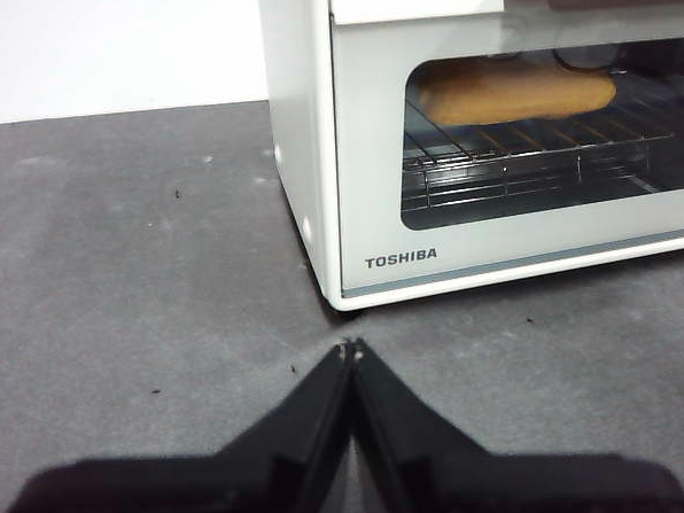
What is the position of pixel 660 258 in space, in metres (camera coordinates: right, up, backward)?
(0.226, -0.002, -0.368)

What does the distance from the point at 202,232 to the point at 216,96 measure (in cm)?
34.8

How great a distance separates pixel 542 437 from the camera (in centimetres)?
24.8

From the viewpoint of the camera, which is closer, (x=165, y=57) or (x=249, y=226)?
(x=249, y=226)

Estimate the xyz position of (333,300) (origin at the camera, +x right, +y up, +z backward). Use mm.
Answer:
(-5, -24, -288)

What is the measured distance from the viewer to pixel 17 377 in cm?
29.5

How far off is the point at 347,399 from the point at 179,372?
0.691 ft

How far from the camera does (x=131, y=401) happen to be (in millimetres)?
278

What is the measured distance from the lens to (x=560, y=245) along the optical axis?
306mm

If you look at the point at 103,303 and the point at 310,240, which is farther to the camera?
the point at 103,303

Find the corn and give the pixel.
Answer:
(515,91)

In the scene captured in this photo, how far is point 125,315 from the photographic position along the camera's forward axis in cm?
33.9

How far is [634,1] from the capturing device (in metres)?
0.215

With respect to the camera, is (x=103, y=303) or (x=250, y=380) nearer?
(x=250, y=380)

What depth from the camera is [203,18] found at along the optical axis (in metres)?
0.650

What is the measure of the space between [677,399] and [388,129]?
0.200 meters

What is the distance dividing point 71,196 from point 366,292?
33.7 cm

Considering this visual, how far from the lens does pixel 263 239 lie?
410mm
